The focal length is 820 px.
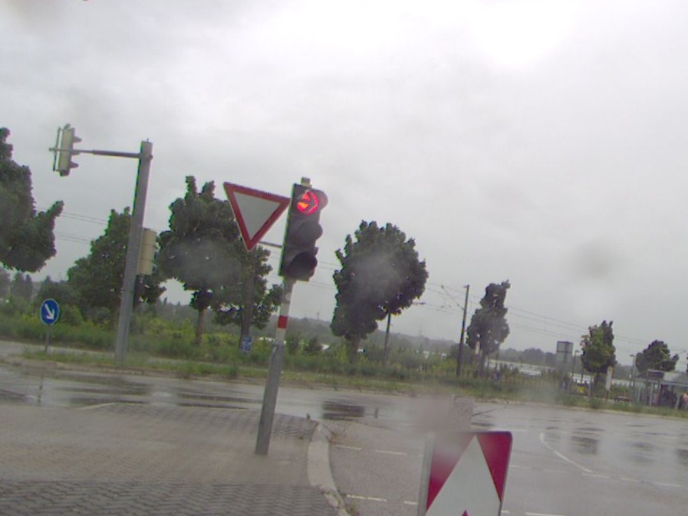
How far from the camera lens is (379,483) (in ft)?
31.8

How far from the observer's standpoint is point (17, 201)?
40.5 m

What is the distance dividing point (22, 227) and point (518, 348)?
139ft

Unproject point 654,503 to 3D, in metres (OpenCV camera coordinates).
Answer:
(4.21, 3.22, 10.53)

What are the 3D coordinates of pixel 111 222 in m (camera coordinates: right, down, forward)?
(-15.40, -2.06, 61.26)

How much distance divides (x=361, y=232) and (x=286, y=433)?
39.0 meters

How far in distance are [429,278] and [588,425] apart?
86.2ft

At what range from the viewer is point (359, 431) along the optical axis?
15.3 m

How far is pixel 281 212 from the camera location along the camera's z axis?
420 inches

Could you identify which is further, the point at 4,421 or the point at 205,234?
the point at 205,234

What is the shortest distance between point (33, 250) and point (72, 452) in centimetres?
3513

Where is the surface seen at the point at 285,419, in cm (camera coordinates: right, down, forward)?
(-96, 264, 1425)

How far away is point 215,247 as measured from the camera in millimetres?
45278

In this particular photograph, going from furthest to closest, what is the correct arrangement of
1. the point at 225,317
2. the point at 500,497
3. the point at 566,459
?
1. the point at 225,317
2. the point at 566,459
3. the point at 500,497

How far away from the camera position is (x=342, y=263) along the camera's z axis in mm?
52718

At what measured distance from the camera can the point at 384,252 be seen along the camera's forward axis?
50.7 metres

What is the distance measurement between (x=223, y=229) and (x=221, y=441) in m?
35.6

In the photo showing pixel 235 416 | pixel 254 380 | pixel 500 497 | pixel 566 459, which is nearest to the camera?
pixel 500 497

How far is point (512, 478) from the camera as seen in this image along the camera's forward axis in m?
11.4

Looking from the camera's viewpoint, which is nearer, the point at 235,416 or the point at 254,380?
the point at 235,416

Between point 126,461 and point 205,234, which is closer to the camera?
point 126,461

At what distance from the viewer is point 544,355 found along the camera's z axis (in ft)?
9.04

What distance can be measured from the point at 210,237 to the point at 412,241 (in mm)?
13165
